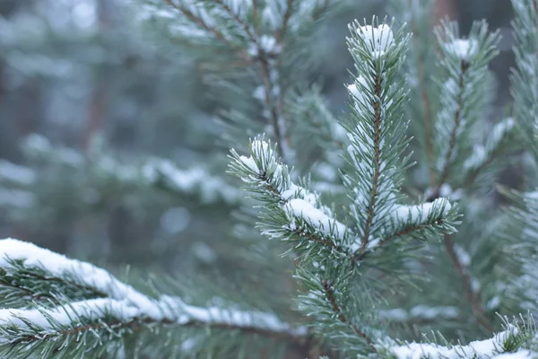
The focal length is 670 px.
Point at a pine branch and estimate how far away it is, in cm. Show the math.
Position in the image: (375, 162)
Opposite edges: (366, 247), (380, 76)
Apparent size = √((380 − 366)² + (247 − 76)²) = 172 px
Real size ≈ 14.6 cm
Distance from the camera = focal length × real size / apparent size = 670 × 14.6 / 172 = 56.9 cm
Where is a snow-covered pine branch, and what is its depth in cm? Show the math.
Position in the image: (361, 188)
Opposite edges: (324, 336), (383, 23)
Apparent size = √((383 − 324)² + (336 − 23)²) = 319 px
Real size ≈ 26.6 cm
Distance from the camera = focal length × real size / apparent size = 670 × 26.6 / 319 = 55.9 cm
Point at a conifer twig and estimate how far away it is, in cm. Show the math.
Position in the image: (424, 106)
Opposite edges: (412, 0), (433, 183)
Apparent size = √((433 − 412)² + (183 − 0)²) = 184 px
Real size ≈ 21.3 cm
Distance from the camera = focal length × real size / apparent size = 670 × 21.3 / 184 = 77.6 cm
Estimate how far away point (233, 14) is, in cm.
68.7
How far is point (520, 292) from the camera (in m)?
0.67
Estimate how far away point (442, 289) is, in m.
0.77
